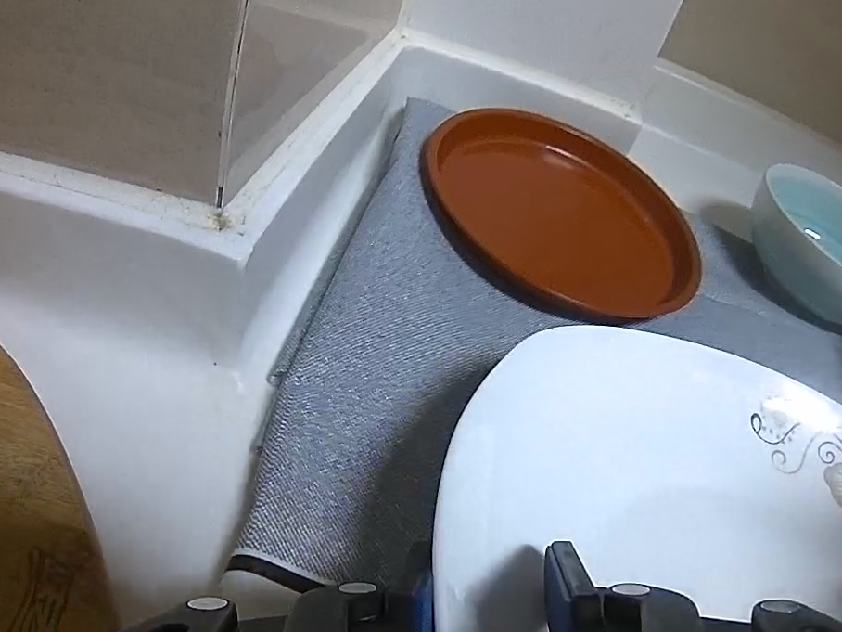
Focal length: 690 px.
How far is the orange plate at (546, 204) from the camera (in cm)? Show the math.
True span ≈ 14.7 cm
Edge pixels: (429, 139), (695, 291)
Span in the image = √((695 - 429)² + (291 - 139)²) = 306 px
Depth = focal length × true span / span in the image = 690 × 14.7 / 306 = 33.1 cm
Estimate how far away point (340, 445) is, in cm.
20.5
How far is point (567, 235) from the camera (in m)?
0.328
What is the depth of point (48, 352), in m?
0.197
